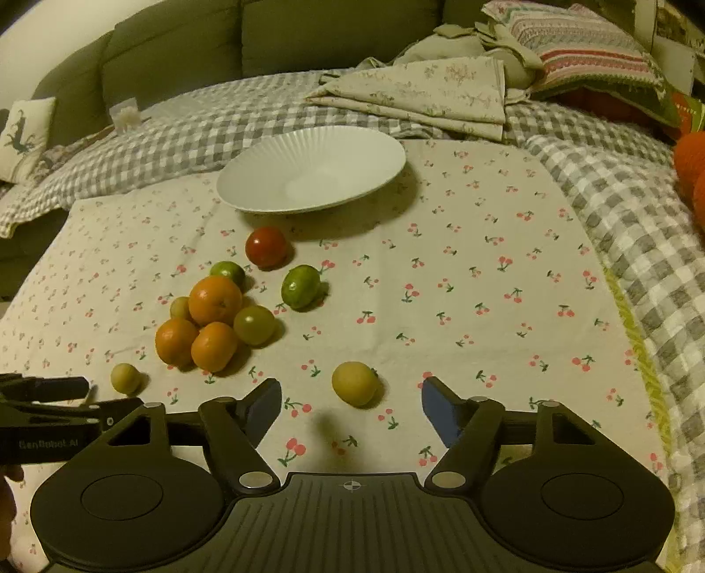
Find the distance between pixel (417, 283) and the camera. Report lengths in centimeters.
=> Roughly 25.6 centimeters.
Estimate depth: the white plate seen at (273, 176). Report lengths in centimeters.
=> The depth is 37.2 centimeters.
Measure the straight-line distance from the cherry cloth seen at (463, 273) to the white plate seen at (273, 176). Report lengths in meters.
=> ~0.256 meters
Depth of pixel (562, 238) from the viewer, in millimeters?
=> It's about 249 millimeters away.
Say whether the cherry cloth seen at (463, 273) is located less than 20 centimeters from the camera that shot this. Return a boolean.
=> False
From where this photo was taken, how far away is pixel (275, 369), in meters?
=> Depth: 0.217 meters.
